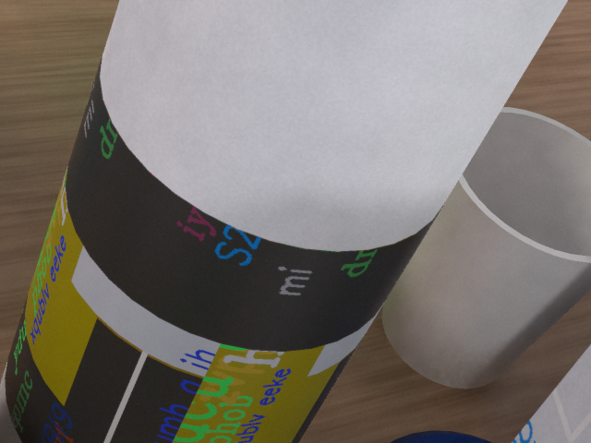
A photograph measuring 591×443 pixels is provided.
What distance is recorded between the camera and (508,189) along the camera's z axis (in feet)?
1.57

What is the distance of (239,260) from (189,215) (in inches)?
0.58

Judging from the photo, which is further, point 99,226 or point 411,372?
point 411,372

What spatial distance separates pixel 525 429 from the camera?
8.58 inches

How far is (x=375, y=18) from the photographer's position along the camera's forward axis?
22.5 centimetres

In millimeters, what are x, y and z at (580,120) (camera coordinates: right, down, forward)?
(145, -52, 636)

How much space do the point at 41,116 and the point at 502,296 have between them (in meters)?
0.20

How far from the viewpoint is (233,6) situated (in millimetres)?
234

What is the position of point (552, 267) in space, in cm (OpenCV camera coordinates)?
(8.5, 1.5, 41.2)

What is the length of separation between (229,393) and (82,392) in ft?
0.13

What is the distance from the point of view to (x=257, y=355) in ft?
0.96

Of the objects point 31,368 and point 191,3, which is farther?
point 31,368

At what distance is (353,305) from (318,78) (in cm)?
7.2

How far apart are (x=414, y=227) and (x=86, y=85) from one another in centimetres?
27.4

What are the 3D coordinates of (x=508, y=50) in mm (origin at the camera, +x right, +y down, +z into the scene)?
(41, -33, 241)

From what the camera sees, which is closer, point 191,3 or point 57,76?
point 191,3

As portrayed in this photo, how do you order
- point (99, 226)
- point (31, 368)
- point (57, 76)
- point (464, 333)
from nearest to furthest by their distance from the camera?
point (99, 226), point (31, 368), point (464, 333), point (57, 76)

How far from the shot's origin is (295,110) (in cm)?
24.1

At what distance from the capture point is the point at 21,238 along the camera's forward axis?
0.45m

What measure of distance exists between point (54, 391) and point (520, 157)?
0.720ft

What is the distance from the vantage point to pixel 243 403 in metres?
0.30

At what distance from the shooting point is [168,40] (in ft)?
0.82

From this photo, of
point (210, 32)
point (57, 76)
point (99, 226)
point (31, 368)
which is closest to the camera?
point (210, 32)
